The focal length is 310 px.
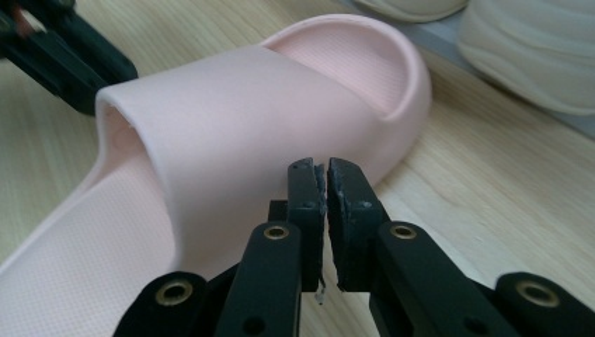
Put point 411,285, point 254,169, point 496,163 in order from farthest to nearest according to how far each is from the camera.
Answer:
point 496,163 → point 254,169 → point 411,285

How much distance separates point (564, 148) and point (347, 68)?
0.112 metres

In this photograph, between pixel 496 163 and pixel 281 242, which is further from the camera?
pixel 496 163

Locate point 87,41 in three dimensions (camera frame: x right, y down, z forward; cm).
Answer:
(-10.0, -6.0, 14.4)

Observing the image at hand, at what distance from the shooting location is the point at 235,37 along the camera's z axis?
22.6 cm

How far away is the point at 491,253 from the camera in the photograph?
0.133 m

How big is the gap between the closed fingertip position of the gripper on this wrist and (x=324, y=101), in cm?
3.3

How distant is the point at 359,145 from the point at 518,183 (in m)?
0.083

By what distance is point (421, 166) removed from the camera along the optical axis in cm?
15.6

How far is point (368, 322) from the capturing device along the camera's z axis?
131 millimetres

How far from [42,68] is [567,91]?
22.2 centimetres

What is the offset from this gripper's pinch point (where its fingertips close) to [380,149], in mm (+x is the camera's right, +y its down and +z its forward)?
(29, -15, 27)

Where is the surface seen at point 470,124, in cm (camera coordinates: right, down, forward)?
(9.2, -2.3, 16.0)

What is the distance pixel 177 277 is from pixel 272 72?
0.305 ft

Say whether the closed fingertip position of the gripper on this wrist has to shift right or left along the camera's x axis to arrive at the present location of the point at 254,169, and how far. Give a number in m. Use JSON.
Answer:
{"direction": "left", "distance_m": 0.022}

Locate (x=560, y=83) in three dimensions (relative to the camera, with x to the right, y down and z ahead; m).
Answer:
(0.107, -0.034, 0.123)

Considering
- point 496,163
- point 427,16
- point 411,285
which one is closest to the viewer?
point 411,285

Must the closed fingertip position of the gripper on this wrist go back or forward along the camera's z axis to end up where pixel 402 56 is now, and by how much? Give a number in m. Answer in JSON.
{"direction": "forward", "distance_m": 0.031}

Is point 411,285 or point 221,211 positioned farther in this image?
point 221,211

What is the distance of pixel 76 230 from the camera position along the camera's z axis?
151mm

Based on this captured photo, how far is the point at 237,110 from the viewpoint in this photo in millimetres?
120

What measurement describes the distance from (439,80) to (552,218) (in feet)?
0.293

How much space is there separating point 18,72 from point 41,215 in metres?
0.155

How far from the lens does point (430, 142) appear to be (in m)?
0.161

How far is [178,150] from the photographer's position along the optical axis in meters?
0.095

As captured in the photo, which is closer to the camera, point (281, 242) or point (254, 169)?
point (281, 242)

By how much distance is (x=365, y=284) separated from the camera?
0.260 ft
